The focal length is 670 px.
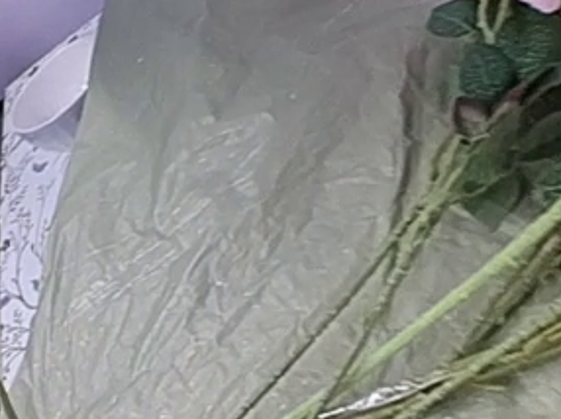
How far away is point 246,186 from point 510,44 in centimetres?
17.5

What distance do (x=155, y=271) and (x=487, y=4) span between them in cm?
25.3

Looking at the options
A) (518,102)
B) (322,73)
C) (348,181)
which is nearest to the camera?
(518,102)

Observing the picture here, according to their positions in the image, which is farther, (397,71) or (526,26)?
(397,71)

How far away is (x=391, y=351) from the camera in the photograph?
0.30 m

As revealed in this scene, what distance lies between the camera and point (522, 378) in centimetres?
27.7

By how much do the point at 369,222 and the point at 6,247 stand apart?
0.36 m

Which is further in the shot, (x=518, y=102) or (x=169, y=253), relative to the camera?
(x=169, y=253)

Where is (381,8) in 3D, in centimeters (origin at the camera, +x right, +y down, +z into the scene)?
(7.0, -13.9, 44.6)

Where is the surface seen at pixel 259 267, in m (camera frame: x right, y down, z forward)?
(-0.012, 0.033, 0.384)

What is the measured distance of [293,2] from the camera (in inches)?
17.92

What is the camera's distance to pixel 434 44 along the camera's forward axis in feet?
1.33

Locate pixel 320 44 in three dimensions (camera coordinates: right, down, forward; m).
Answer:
(0.026, -0.109, 0.433)

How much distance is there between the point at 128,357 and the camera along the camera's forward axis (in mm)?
397

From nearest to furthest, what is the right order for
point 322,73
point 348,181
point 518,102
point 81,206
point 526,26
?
point 518,102
point 526,26
point 348,181
point 322,73
point 81,206

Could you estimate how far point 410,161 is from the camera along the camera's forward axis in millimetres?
379

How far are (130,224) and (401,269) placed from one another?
21.0 cm

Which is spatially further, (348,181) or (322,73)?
(322,73)

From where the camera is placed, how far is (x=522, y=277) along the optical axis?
0.29 metres

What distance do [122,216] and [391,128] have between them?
0.620 feet

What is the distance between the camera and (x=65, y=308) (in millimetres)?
440

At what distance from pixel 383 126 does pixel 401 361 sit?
14.7 centimetres

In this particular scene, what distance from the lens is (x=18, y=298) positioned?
1.681 feet
